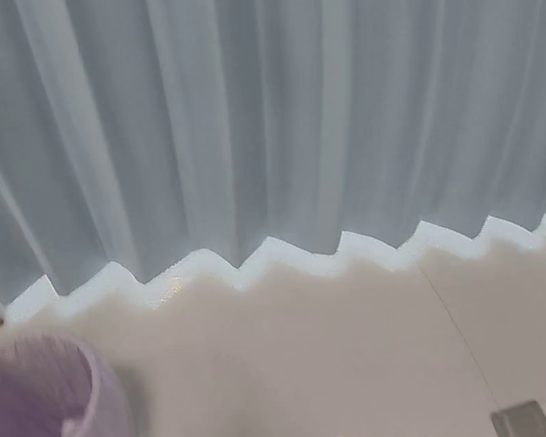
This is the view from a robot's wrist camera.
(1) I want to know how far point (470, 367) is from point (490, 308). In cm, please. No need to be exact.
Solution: ~18 cm
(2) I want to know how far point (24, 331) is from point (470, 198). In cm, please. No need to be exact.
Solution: ~114 cm
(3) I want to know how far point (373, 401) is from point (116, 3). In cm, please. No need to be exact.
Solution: ~78 cm
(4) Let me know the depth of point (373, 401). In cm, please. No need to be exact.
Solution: The camera is 58 cm from point (373, 401).
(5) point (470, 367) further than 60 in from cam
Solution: no
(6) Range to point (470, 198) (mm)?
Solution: 860 mm or so.
